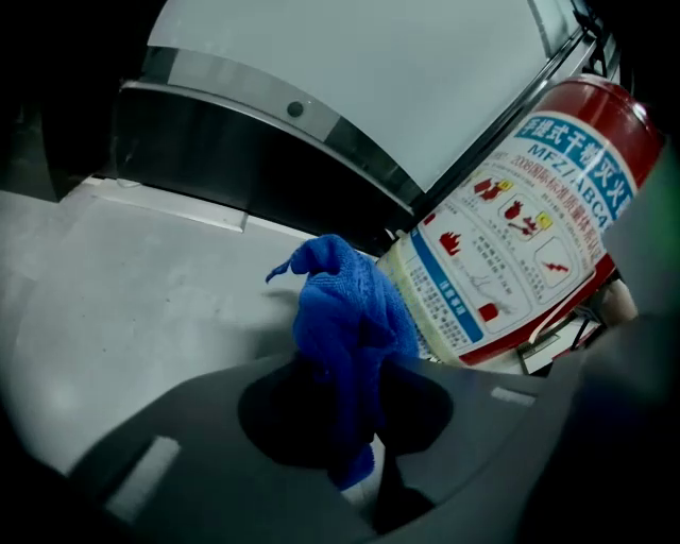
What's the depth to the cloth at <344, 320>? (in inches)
Somewhere near 3.3 inches.

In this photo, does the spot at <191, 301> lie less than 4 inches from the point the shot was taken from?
Nope

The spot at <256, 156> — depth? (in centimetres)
Close to 20.2 centimetres.

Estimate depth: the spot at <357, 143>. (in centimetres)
Roughly 23.7 centimetres from the viewpoint.

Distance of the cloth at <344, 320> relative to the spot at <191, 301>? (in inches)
Looks like 7.0 inches.

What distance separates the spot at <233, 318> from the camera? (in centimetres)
I'd estimate 16.2 centimetres.

